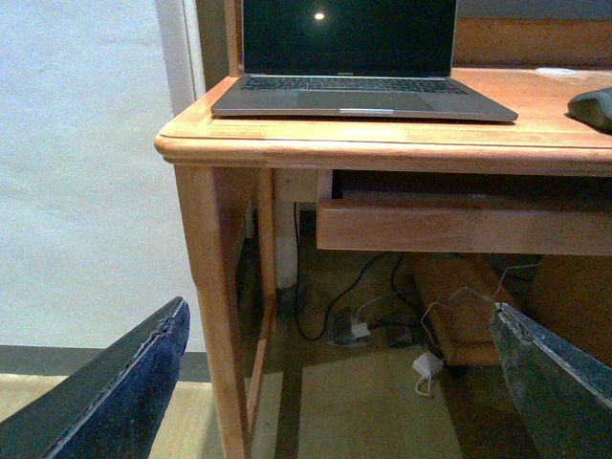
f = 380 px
- Depth reading at the pull-out shelf near [459, 225]?
A: 0.215 meters
B: 0.361 meters
- B
- What's the 3D distance the spot at [560, 120] to the pull-out shelf near [459, 225]?
A: 0.101 meters
B: 0.245 meters
C: 0.157 meters
- C
- Range to the spot at [358, 195]?
A: 0.232 meters
B: 0.376 meters
- B
- Of the two, the spot at [150, 20] and the spot at [560, 239], which one is farther back?
A: the spot at [150, 20]
B: the spot at [560, 239]
- A
- Checking: how far is the spot at [560, 120] from my camera right now?
A: 0.196 meters
B: 0.384 meters
- B
